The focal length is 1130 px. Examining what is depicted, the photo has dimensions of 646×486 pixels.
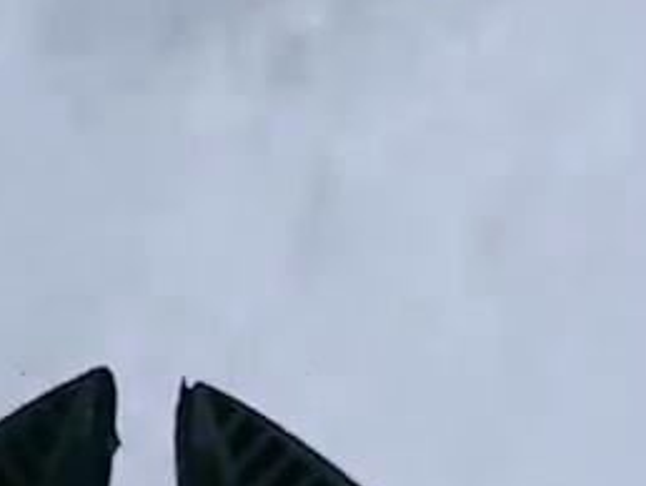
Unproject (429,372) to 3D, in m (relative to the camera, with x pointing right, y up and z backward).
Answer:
(0.023, -0.028, -0.245)

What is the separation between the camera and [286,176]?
223 mm

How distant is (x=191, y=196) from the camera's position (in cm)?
21.5

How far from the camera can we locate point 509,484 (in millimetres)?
259

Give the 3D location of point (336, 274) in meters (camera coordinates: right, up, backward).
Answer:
(0.003, -0.006, -0.232)

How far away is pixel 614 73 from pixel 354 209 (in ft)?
0.211

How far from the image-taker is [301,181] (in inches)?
8.85

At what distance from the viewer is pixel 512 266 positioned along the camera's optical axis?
249 millimetres

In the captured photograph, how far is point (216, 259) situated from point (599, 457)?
0.357 feet

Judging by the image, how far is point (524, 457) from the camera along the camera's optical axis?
260 millimetres

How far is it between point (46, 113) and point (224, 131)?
34 mm

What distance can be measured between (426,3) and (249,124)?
0.043m

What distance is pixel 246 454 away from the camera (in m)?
0.123

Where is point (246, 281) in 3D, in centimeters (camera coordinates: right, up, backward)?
(-1.5, -0.8, -22.3)

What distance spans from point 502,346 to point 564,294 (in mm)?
19

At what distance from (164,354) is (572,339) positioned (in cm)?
9.6

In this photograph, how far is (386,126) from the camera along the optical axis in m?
0.230

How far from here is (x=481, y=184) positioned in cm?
24.2
